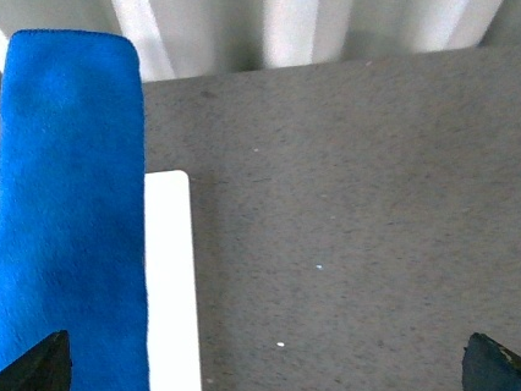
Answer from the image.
Operator: Q: lateral offset of the towel at (x=65, y=254) from the end effector's fingertips.
Robot: Best guess: 9.9 cm to the left.
Operator: What is the projected distance from the fingertips to the towel at (x=65, y=254) along the approach direction?
Robot: Still 17.0 cm.
